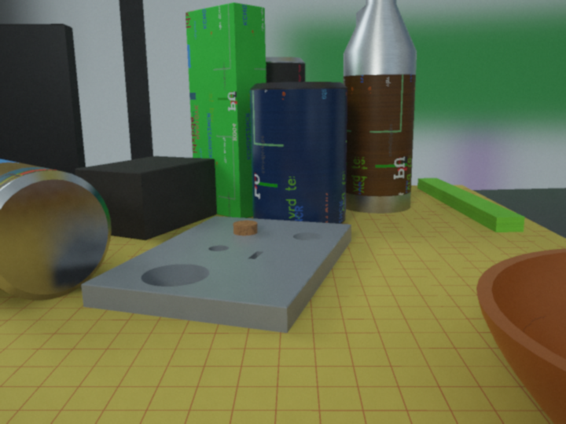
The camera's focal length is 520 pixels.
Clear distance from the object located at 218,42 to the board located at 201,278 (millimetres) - 40 mm
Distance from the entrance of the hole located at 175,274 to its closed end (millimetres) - 10 mm
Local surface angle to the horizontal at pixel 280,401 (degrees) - 0°
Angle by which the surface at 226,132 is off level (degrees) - 90°
